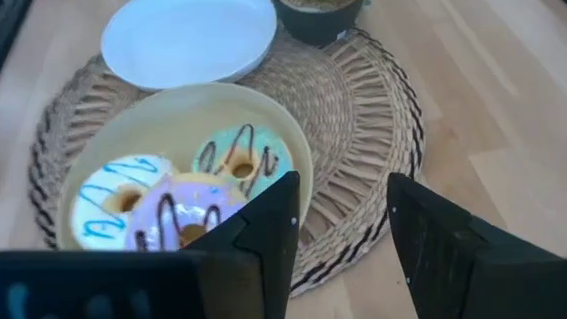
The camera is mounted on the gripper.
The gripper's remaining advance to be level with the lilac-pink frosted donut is 3.2 inches.
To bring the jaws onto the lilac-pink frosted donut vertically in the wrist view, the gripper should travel 2.0 inches down.
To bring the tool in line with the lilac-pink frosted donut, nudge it left.
